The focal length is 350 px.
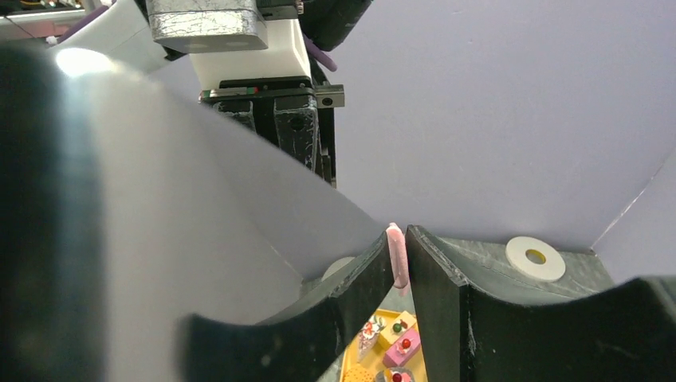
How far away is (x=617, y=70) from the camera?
22.23 inches

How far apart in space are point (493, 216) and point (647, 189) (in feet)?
0.97

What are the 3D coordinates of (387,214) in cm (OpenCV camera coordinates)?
(9.8, 5.8, 79.6)

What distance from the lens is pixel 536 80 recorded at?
586 millimetres

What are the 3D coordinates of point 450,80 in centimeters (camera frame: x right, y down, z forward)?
(18.4, -18.9, 59.9)

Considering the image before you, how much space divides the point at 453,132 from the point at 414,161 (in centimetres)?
9.6

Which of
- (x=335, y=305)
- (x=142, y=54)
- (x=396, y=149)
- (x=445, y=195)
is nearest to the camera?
(x=335, y=305)

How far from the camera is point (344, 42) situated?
571 millimetres

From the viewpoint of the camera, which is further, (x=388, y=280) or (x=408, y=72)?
(x=408, y=72)

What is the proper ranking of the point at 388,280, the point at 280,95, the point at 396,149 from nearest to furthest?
the point at 388,280 → the point at 280,95 → the point at 396,149

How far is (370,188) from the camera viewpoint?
0.75 meters

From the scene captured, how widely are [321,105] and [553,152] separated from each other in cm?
62.5

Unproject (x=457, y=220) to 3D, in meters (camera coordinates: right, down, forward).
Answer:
(0.258, 0.072, 0.791)

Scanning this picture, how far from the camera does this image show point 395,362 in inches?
20.52

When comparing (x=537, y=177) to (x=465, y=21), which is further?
(x=537, y=177)

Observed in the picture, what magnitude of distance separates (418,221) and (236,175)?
26.25 inches

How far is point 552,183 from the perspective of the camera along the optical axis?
71.0cm

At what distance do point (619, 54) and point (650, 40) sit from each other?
4.2 centimetres

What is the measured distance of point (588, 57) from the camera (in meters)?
0.56

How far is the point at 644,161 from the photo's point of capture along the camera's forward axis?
0.66m

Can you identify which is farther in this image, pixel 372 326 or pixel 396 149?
pixel 396 149

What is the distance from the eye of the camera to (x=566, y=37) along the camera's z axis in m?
0.54

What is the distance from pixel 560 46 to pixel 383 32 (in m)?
0.28
